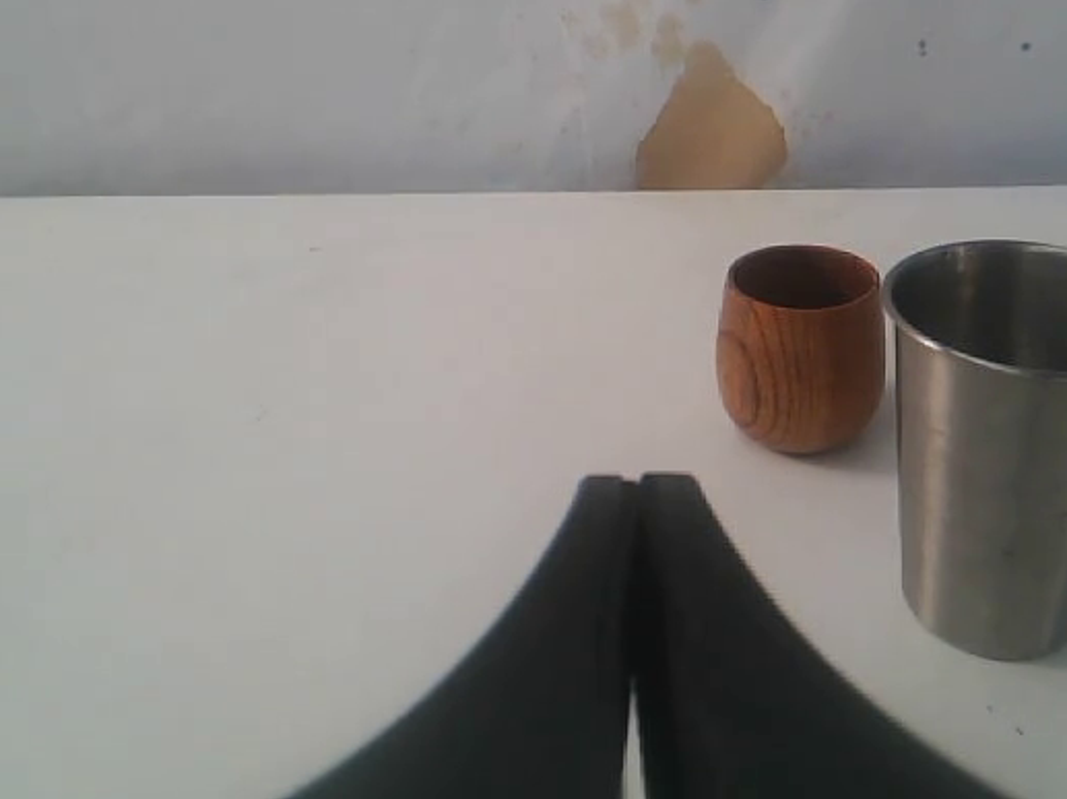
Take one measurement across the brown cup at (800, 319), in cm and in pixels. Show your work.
True size ≈ 9.0 cm
Opposite edges: (800, 246), (800, 453)
Apparent size = 453 - 246 = 207 px
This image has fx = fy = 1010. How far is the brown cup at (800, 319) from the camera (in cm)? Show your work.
Distance from the camera = focal length * true size / apparent size = 1010 * 9.0 / 207 = 43.9 cm
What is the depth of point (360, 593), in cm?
37.8
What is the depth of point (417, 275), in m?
0.616
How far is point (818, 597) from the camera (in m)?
0.369
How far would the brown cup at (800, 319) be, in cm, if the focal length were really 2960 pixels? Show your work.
Distance from the camera = focal length * true size / apparent size = 2960 * 9.0 / 207 = 128.7 cm
